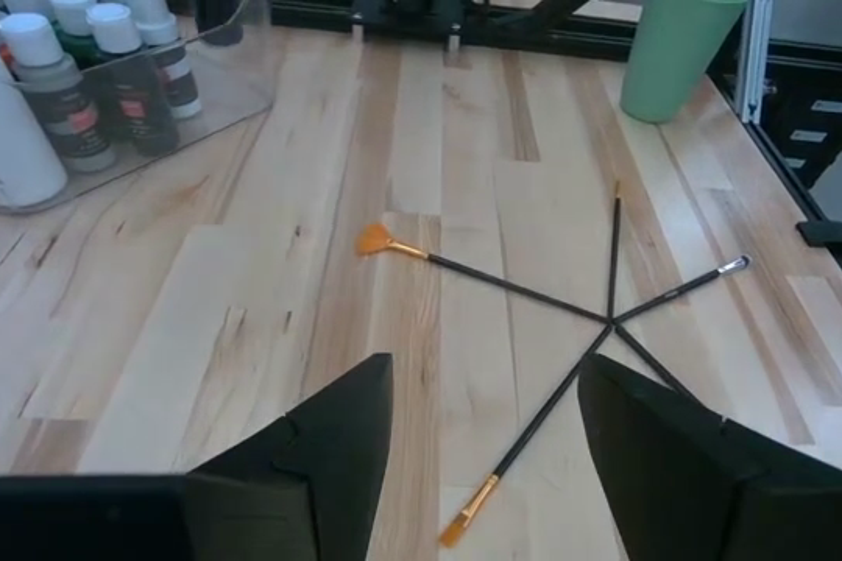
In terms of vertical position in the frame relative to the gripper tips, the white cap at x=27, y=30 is further up.
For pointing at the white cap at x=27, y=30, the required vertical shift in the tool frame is up.
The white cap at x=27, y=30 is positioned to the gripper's left.
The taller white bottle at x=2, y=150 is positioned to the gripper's left.
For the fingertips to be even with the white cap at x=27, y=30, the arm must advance 0.238 meters.
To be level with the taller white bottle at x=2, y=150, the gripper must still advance 0.220 meters.
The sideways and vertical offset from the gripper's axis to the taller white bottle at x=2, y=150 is 0.288 meters left and 0.029 meters up.
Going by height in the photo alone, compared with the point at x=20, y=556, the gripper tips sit higher.
